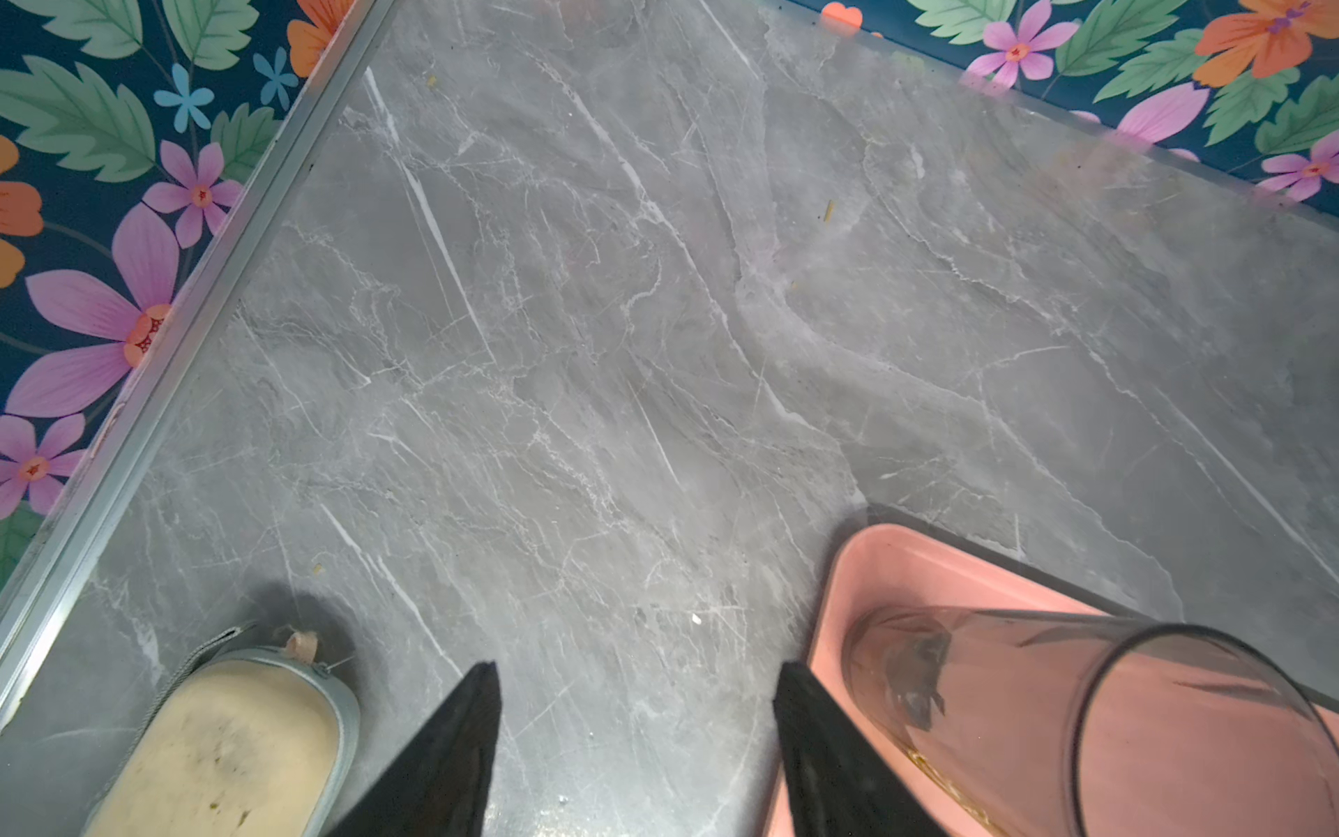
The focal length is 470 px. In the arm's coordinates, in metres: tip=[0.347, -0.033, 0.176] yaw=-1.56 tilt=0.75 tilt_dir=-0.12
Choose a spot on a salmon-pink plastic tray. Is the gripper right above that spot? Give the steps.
Salmon-pink plastic tray: pixel (890, 568)
Spot straight below the gripper: (614, 608)
Gap right in the image ≈ 0.155 m
Gap up in the image ≈ 0.017 m
Image right, in the arm's axes = (cos(yaw), sin(yaw)) = (cos(-1.56), sin(-1.56)) = (0.011, -1.000)
Image up, in the arm's axes = (-sin(yaw), cos(yaw)) = (1.000, 0.011)
Move = gap right * image right + gap up * image up = 0.155 * (0.011, -1.000) + 0.017 * (1.000, 0.011) = (0.019, -0.155) m
New position = tip + move = (0.347, -0.033) + (0.019, -0.155) = (0.366, -0.188) m
Distance to move = sqrt(0.019^2 + (-0.155)^2) = 0.156 m
Lined up (within 0.02 m)? 0.156 >= 0.02, so no
